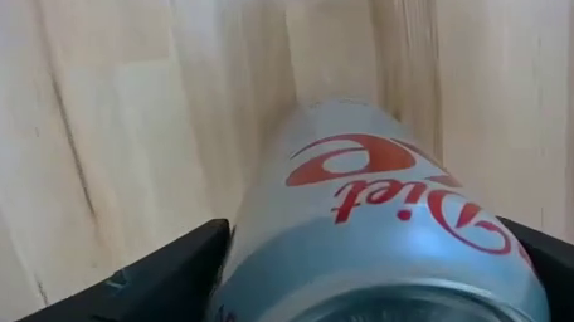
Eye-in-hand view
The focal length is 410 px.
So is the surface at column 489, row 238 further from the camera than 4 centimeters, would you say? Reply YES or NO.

YES

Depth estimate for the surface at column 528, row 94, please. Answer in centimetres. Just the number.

16

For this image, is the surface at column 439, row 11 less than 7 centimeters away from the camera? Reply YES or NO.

NO

